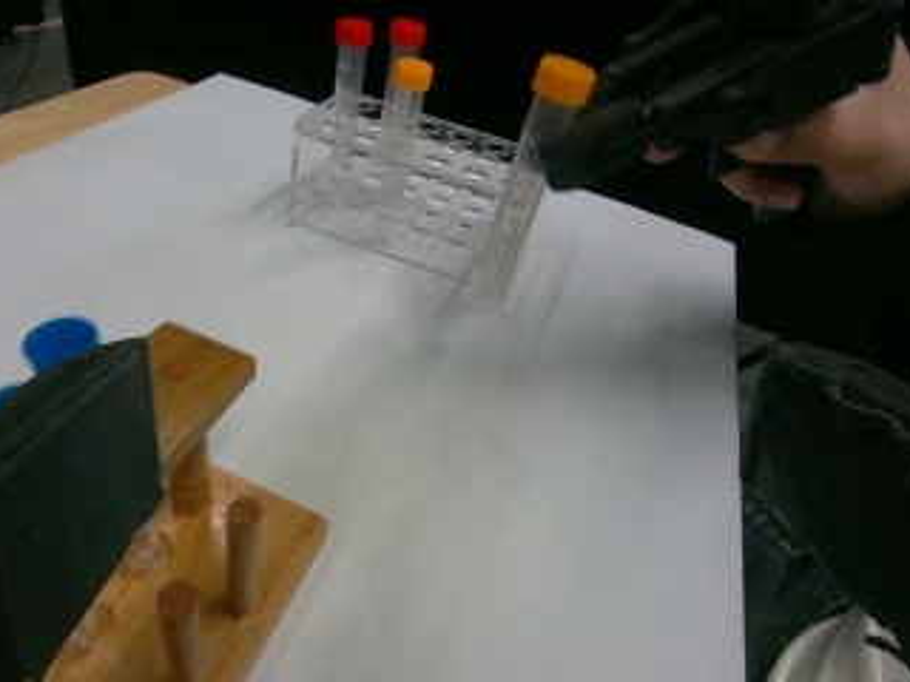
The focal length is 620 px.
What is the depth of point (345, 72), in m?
0.38
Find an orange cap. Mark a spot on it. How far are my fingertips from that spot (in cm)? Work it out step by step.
Where the fingertips would meet: pixel (445, 383), depth ≈ 11.4 cm
Orange cap: pixel (567, 78), depth ≈ 22.4 cm
Forward = object depth - fingertip depth = 22.4 - 11.4 = 11.0 cm
Right of the fingertips ≈ 5.4 cm
Down from the fingertips ≈ -10.4 cm
Distance = √(forward² + right² + down²) = √(11.0² + 5.4² + (-10.4)²) = 16.1 cm
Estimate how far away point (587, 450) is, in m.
0.31
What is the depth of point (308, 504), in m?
0.26
